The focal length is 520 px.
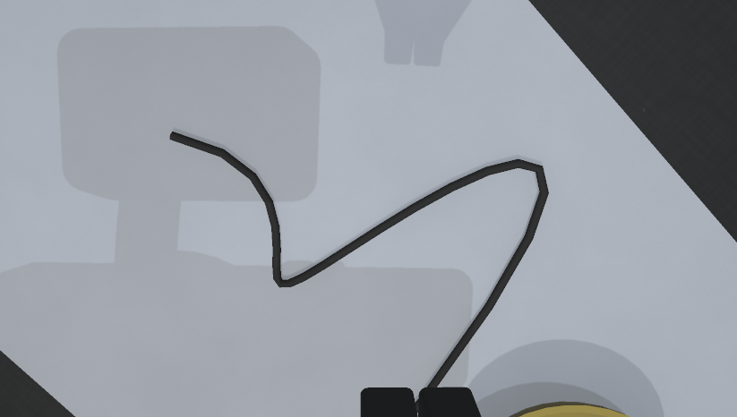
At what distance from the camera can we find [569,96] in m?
0.190

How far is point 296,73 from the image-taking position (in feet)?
0.639

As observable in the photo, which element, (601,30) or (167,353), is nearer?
(601,30)

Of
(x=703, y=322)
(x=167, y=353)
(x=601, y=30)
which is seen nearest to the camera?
(x=601, y=30)

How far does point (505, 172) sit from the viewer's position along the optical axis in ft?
0.648

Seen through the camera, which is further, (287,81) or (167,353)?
(167,353)

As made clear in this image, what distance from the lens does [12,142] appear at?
0.687ft

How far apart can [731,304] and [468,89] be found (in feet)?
0.433

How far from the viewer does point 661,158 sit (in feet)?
0.631

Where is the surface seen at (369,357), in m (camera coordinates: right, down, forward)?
(0.000, 0.063, 0.220)

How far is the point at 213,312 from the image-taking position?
0.220m

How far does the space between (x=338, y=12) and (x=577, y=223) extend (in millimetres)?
119

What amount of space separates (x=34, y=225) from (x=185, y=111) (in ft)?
0.275

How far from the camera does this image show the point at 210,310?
220 millimetres

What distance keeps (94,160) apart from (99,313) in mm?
67

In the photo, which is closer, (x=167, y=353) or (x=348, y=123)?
(x=348, y=123)

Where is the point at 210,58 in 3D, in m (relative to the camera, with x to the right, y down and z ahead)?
(-0.059, -0.056, 0.196)

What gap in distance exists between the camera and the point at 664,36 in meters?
0.183

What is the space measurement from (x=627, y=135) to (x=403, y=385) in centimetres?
13.3

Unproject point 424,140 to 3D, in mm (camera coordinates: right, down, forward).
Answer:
(21, -25, 197)

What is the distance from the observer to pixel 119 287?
0.221 m

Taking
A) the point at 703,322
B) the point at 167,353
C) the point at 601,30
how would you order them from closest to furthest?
the point at 601,30
the point at 703,322
the point at 167,353

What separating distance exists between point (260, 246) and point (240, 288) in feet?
0.068
